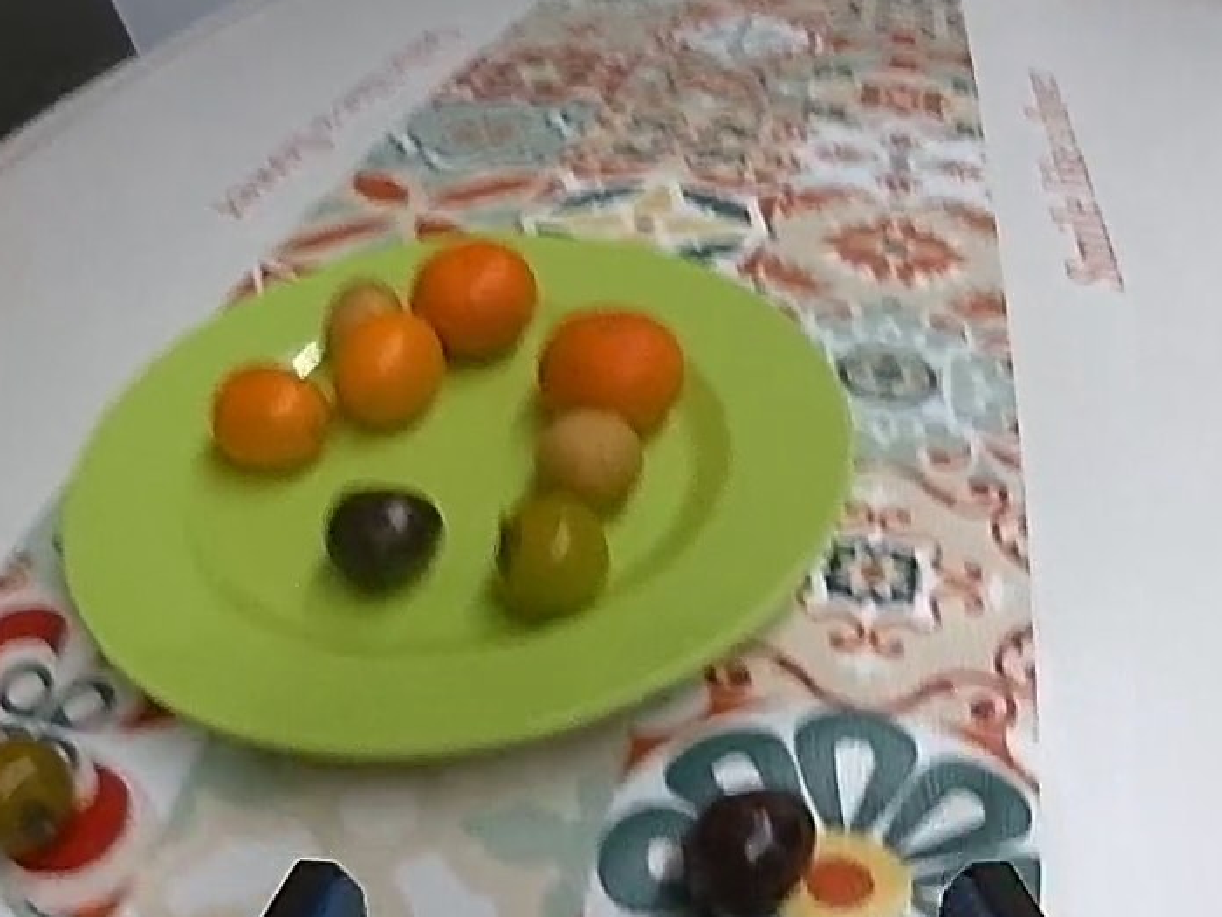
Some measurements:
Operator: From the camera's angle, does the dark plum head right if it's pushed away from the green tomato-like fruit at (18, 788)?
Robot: Yes.
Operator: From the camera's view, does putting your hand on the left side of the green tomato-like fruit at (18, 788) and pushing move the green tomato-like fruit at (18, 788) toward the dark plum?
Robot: Yes.
